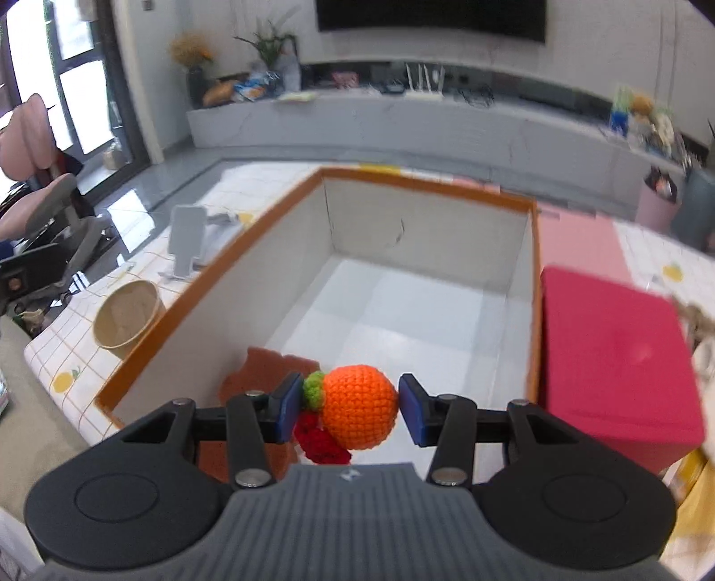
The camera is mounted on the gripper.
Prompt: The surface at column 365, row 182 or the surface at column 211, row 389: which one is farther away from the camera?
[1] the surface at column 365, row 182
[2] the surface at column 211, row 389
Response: 1

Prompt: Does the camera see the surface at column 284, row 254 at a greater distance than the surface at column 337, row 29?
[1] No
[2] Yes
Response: 1

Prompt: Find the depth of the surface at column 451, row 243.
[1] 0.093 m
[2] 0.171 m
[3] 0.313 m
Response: 3

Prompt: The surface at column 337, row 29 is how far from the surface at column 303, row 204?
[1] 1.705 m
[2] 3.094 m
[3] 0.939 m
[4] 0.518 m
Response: 1

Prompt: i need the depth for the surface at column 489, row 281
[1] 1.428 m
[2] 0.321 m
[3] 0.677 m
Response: 2

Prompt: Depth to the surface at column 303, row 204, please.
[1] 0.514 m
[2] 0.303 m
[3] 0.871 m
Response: 2

